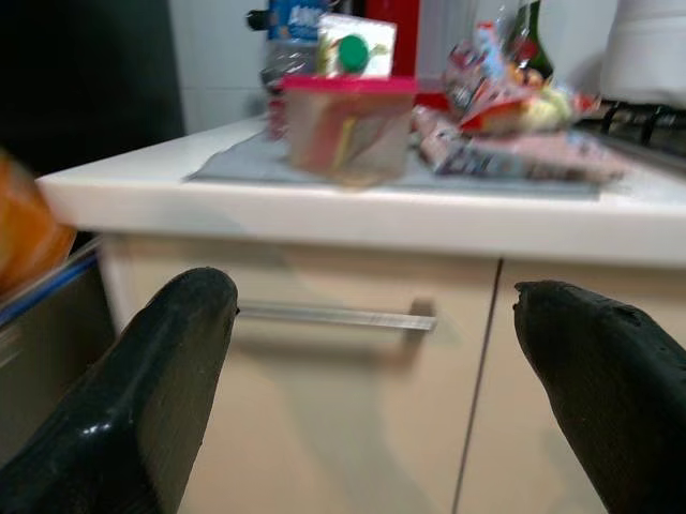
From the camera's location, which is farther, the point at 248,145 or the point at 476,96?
the point at 248,145

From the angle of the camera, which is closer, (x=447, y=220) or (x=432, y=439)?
(x=447, y=220)

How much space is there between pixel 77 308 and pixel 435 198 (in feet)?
0.96

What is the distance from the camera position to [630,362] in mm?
66

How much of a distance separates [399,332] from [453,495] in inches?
7.38

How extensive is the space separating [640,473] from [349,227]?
0.24 meters

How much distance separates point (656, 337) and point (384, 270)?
0.24 m

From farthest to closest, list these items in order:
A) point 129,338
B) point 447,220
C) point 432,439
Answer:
point 432,439, point 447,220, point 129,338

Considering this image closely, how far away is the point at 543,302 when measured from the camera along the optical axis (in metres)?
0.09

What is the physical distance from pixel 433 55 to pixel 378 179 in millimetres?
353

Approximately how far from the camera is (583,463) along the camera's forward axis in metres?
0.08

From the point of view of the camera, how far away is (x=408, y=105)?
0.28m

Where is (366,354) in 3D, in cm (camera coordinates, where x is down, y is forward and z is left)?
(8.1, 34.4, -1.8)

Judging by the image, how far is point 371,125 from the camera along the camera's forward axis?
0.28 m

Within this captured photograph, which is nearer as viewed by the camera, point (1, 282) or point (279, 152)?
point (1, 282)

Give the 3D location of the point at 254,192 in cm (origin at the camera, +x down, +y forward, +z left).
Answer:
(-4.2, 29.9, 6.1)

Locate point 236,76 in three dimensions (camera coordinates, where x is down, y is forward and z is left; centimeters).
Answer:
(-34.2, 84.1, 20.8)

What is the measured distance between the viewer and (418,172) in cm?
31.9

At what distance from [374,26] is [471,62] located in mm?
95

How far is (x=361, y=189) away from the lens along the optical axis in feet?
0.96

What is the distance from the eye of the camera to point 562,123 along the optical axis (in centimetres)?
31.6

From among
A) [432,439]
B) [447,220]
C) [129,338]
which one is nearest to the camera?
[129,338]

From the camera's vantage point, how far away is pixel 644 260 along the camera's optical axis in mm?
283
